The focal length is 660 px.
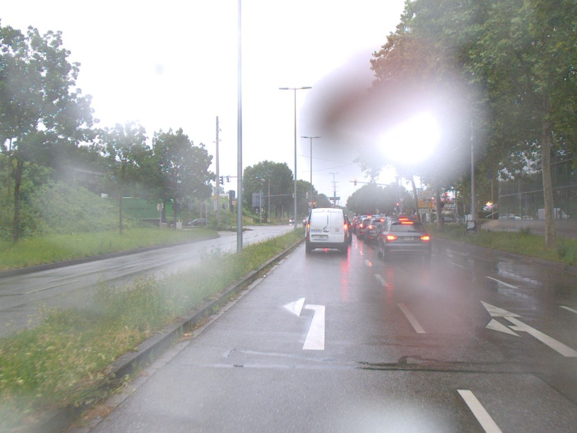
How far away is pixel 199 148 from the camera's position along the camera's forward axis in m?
59.3

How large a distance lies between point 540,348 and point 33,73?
80.7 feet

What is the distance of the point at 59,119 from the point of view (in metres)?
28.1

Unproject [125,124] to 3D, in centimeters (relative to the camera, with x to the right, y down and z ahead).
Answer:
(-1103, -592, 4483)

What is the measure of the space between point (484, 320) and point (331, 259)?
663 inches

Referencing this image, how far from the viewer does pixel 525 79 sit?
32.9 metres

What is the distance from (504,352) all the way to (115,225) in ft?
148

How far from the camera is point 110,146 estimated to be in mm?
43380

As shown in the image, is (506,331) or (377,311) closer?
(506,331)

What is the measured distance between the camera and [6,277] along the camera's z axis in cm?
1990

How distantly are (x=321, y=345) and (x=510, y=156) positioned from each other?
34.3m

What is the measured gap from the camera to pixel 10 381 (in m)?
4.51

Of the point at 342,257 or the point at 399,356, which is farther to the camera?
the point at 342,257

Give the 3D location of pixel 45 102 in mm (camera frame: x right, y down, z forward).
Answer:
(-10397, -4650, 28454)

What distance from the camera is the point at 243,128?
64.5 ft

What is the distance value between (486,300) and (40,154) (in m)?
21.6

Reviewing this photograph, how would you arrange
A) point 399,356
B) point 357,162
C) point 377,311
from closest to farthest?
point 399,356 < point 377,311 < point 357,162

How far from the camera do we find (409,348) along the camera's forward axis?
24.9ft

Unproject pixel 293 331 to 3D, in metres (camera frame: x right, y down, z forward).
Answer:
(0.07, 1.42, 8.55)

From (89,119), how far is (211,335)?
76.5 feet

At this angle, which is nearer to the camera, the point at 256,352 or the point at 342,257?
the point at 256,352

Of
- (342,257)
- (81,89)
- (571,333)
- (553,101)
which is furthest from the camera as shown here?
(81,89)

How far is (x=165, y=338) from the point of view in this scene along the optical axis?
732 cm
